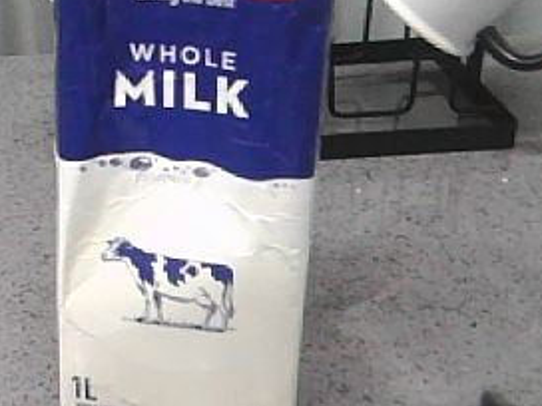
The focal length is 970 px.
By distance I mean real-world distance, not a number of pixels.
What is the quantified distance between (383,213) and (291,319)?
0.656ft

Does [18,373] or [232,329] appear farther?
[18,373]

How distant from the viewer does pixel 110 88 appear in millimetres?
251

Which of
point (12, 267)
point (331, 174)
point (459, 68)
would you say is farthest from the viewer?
point (459, 68)

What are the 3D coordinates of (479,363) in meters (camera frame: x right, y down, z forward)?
(0.076, 0.060, 0.374)

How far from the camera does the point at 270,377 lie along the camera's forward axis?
287 mm

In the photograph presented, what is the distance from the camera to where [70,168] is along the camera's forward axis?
25.8 centimetres

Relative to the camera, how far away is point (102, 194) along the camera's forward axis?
264 millimetres

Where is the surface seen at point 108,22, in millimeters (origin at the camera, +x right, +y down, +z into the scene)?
(-41, -45, 245)

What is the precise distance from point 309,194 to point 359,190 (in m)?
0.23

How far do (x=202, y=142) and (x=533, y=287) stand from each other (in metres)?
0.21

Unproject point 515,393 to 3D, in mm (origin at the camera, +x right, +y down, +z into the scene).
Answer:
(85, 68, 360)

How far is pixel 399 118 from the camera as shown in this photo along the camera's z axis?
560 millimetres

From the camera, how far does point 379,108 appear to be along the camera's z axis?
0.57m

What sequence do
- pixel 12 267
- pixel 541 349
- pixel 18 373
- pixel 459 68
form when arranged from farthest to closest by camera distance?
1. pixel 459 68
2. pixel 12 267
3. pixel 541 349
4. pixel 18 373

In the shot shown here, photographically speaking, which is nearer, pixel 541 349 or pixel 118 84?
pixel 118 84

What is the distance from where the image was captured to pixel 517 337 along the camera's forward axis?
38.9cm

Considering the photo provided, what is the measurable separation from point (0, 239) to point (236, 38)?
234 mm

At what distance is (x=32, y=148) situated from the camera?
20.60 inches

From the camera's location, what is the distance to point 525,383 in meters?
0.36

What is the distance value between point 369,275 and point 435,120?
0.16 meters

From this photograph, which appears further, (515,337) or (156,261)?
(515,337)

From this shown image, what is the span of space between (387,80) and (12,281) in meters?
0.29
